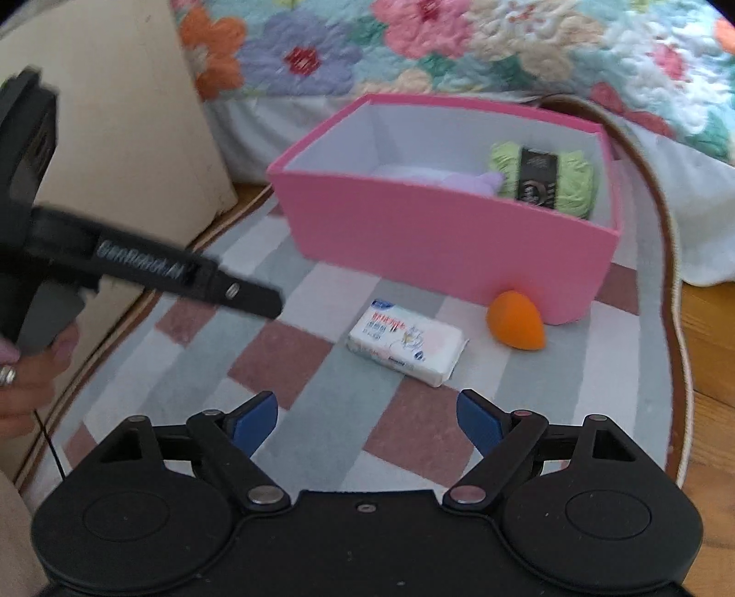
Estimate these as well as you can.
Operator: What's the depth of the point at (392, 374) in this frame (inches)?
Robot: About 10.1 in from the camera.
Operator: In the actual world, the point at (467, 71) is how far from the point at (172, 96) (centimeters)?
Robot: Just about 36.5 cm.
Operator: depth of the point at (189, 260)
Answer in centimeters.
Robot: About 12.5 cm.
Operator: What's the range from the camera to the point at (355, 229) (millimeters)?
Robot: The camera is 282 mm from the point at (355, 229).
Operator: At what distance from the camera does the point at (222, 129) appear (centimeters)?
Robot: The depth is 43.2 cm.
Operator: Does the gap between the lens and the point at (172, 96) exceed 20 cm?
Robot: yep
